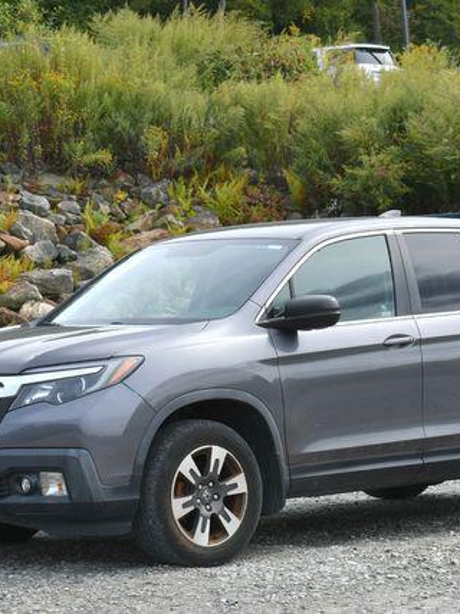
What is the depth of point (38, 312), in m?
18.30
